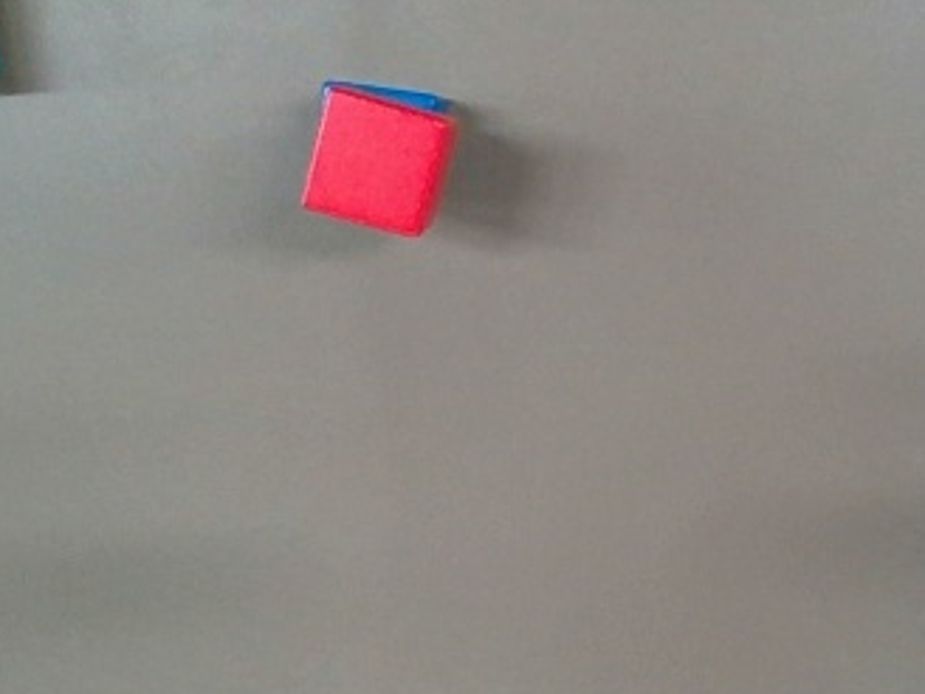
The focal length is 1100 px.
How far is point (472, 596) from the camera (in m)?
0.58
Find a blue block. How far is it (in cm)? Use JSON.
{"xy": [432, 105], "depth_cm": 49.8}
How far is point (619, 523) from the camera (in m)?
0.57
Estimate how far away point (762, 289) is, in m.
0.54
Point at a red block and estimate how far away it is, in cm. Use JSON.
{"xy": [376, 156], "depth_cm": 46.2}
